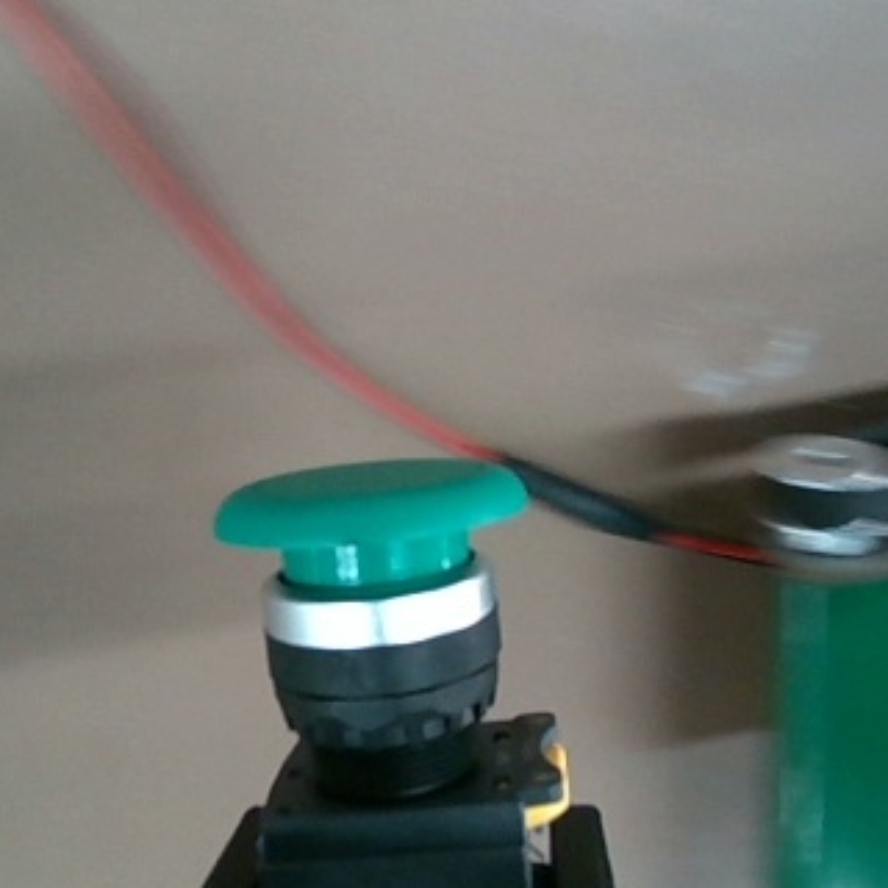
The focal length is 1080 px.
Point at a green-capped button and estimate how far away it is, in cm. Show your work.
Pixel: (373, 528)
Opposite edges: (218, 537), (497, 519)
Span in the image = √((497 - 218)² + (537 - 519)²) = 280 px
Real span ≈ 3.6 cm
Distance from the camera = focal length · real span / span in the image = 1080 · 3.6 / 280 = 13.9 cm
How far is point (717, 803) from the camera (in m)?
0.371
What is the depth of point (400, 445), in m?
0.296
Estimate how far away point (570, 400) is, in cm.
30.2
